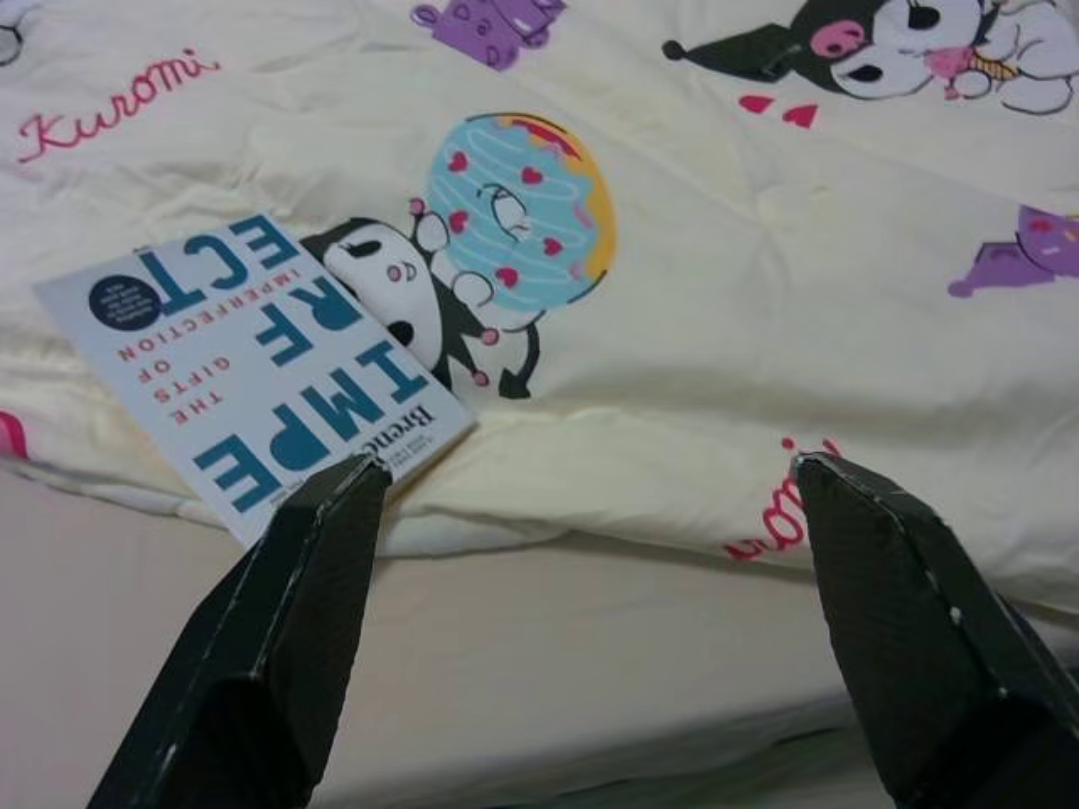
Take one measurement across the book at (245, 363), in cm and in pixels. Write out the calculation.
Actual span ≈ 13.7 cm
Edges: (155, 443), (338, 283)
Span in pixels = √((338 - 155)² + (443 - 283)²) = 243 px
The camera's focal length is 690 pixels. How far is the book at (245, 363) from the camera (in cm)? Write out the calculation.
Distance = focal length × actual span / span in pixels = 690 × 13.7 / 243 = 38.9 cm
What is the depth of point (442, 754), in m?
0.35
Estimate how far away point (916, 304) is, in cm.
36.4
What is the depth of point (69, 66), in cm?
45.9
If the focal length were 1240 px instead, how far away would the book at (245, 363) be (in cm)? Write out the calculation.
Distance = focal length × actual span / span in pixels = 1240 × 13.7 / 243 = 69.9 cm
